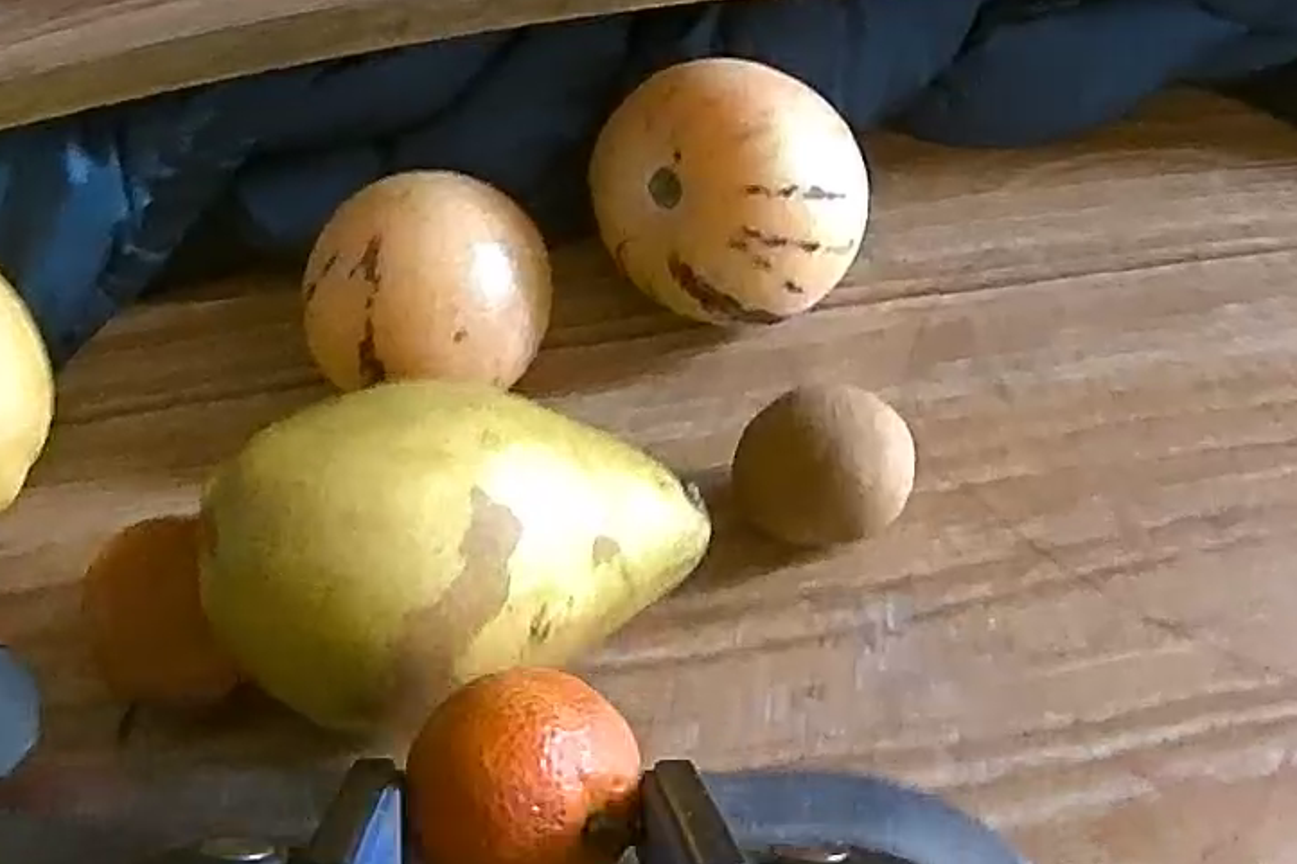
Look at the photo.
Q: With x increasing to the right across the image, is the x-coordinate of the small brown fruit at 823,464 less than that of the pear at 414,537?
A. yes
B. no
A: B
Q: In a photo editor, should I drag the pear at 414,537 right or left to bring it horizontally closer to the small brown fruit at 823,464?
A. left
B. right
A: B
